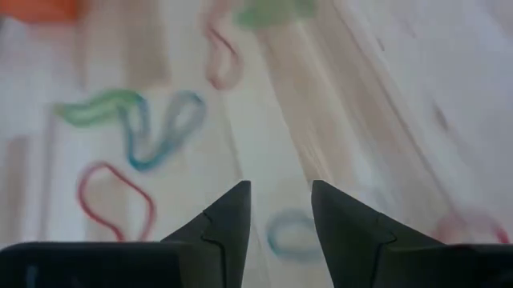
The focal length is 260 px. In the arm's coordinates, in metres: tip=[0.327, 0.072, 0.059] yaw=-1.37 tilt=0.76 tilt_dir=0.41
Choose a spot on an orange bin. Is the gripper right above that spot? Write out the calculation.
Orange bin: at (33, 11)
Where the gripper would land: (294, 213)
Offset right in the image ≈ -0.279 m
Offset up in the image ≈ 0.227 m
Image right, in the arm's axes = (cos(yaw), sin(yaw)) = (cos(-1.37), sin(-1.37)) = (0.199, -0.980)
Image up, in the arm's axes = (-sin(yaw), cos(yaw)) = (0.980, 0.199)
Move = offset right · image right + offset up · image up = -0.279 · (0.199, -0.980) + 0.227 · (0.980, 0.199) = (0.167, 0.319) m
New position = tip + move = (0.327, 0.072) + (0.167, 0.319) = (0.494, 0.391) m
Length of the move = √(0.167² + 0.319²) = 0.360 m
Lined up (within 0.02 m)? 0.360 ≥ 0.02, so no
